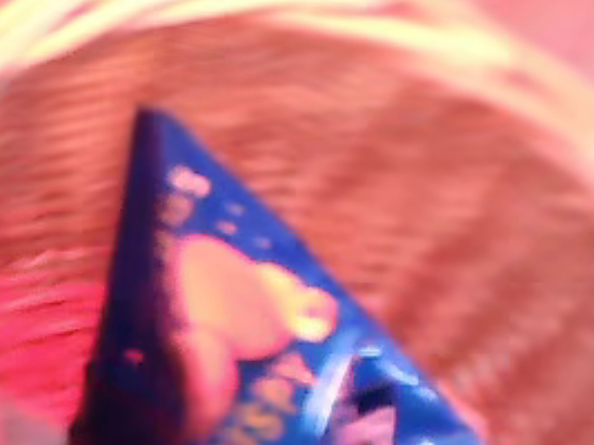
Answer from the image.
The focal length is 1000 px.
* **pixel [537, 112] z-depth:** 7.2 inches
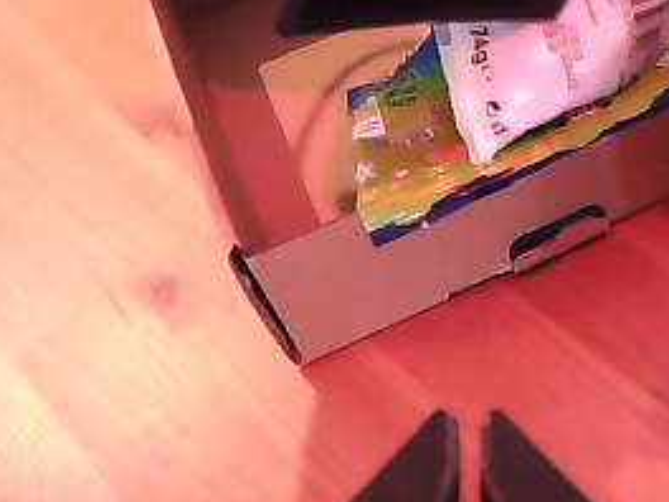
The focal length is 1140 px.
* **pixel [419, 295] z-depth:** 14.7 inches
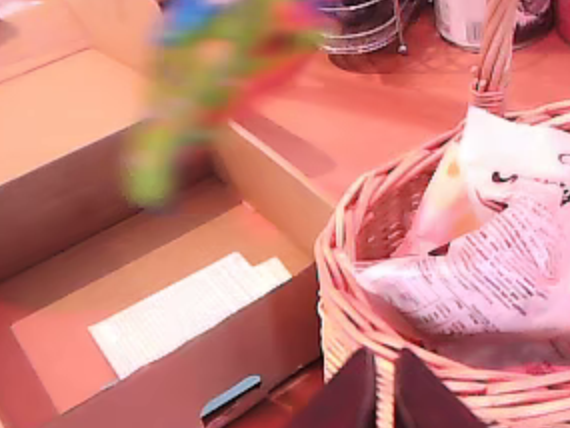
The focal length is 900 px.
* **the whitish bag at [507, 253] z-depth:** 12.4 inches
